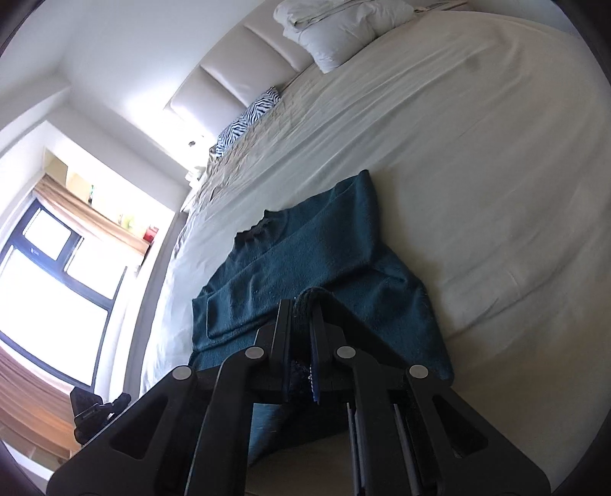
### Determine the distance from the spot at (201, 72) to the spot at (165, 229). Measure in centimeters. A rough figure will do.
Roughly 141 centimeters.

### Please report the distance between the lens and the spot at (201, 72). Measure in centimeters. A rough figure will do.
126 centimeters from the camera.

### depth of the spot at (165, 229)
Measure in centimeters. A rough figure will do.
It's about 196 centimeters away.

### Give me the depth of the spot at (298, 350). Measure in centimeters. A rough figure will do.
Depth: 10 centimeters.

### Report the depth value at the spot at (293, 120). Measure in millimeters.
About 804 millimeters.

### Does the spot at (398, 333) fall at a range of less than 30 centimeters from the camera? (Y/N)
Y

